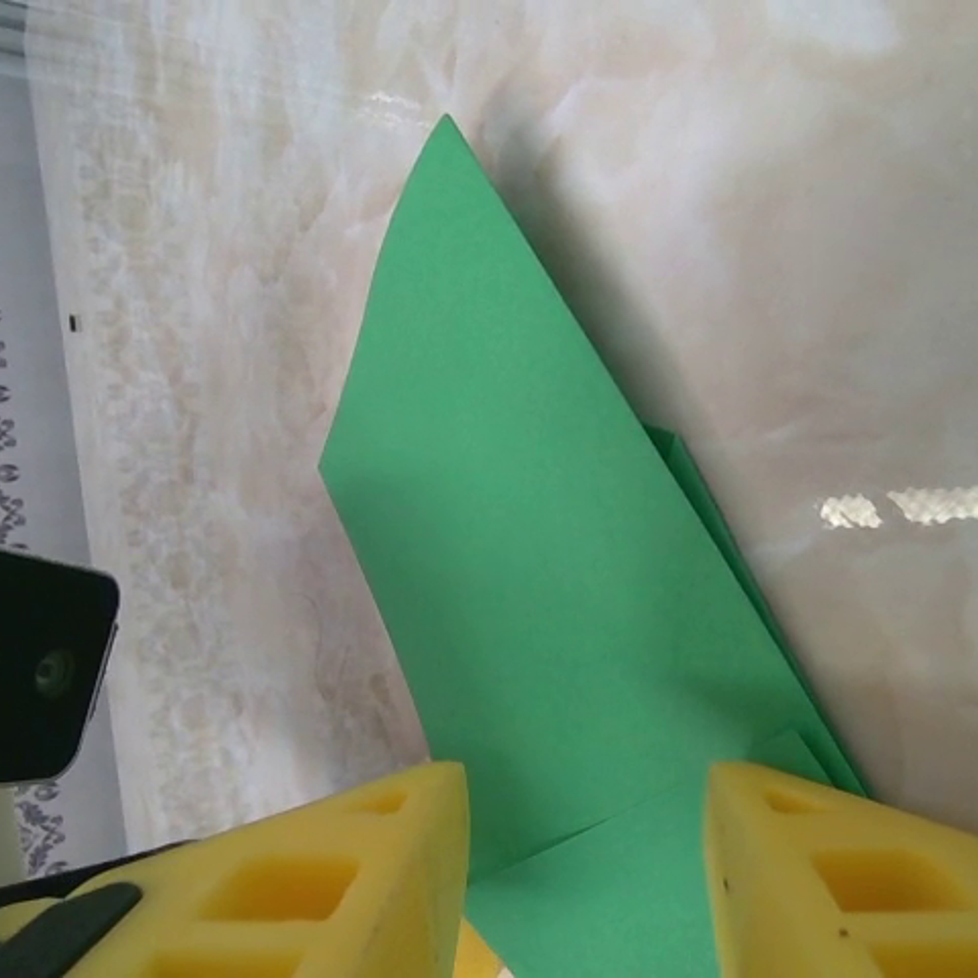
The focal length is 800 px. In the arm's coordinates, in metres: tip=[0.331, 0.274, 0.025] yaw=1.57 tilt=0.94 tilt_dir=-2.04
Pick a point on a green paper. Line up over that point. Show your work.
Green paper: at (587, 650)
Spot straight below the gripper: (684, 765)
Gap right in the picture: about -0.018 m
Gap up in the picture: about 0.012 m
Picture right, in the arm's axes = (cos(yaw), sin(yaw)) = (cos(1.57), sin(1.57)) = (0.001, 1.000)
Picture up, in the arm's axes = (-sin(yaw), cos(yaw)) = (-1.000, 0.001)
Move = gap right * picture right + gap up * picture up = -0.018 * (0.001, 1.000) + 0.012 * (-1.000, 0.001) = (-0.012, -0.018) m
Goal = tip + move = (0.331, 0.274) + (-0.012, -0.018) = (0.319, 0.256) m
Distance to move = sqrt((-0.012)^2 + (-0.018)^2) = 0.022 m
Lined up to begin with (within 0.02 m)? 0.022 >= 0.02, so no
